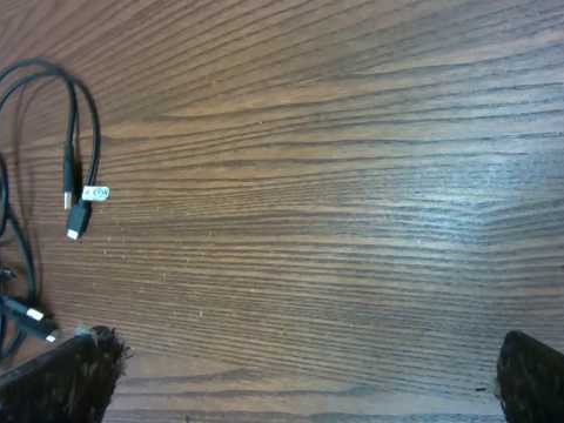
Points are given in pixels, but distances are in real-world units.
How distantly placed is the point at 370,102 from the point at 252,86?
7.6cm

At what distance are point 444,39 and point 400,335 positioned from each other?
0.145 m

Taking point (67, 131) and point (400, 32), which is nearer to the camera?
point (400, 32)

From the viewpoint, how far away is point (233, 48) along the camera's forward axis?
239 mm

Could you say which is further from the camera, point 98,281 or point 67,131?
point 67,131

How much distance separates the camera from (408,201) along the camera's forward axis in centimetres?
18.3

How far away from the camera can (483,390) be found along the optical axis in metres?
0.164

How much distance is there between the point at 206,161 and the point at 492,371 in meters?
0.195

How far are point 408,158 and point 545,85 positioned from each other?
6.6 centimetres

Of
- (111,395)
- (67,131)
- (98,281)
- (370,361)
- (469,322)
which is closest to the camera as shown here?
(111,395)

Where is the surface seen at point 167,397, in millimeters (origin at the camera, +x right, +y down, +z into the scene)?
(-75, 123, 259)

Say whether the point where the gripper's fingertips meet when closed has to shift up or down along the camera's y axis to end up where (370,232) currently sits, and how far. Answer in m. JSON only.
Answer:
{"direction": "up", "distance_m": 0.024}

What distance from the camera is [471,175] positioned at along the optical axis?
16.8 centimetres

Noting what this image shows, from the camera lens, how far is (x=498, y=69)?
0.163m

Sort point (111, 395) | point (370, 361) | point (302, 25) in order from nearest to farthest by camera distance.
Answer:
1. point (111, 395)
2. point (370, 361)
3. point (302, 25)

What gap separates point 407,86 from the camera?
184mm

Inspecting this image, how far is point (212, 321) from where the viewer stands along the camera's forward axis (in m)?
0.242

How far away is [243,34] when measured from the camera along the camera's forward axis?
235 millimetres

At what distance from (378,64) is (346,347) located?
0.148m

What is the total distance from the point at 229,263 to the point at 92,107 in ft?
0.570

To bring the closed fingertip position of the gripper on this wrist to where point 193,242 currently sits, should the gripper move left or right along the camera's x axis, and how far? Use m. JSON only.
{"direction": "left", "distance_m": 0.064}

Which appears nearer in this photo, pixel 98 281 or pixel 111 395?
pixel 111 395

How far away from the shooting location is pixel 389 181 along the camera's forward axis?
0.615ft

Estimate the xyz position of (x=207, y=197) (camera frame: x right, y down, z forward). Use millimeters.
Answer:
(-46, -9, 246)

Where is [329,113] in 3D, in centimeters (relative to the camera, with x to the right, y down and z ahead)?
(2.6, -5.3, 20.5)

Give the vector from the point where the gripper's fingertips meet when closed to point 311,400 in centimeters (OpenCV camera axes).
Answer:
(0.8, 6.8, 11.2)

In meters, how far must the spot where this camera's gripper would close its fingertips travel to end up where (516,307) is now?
0.114
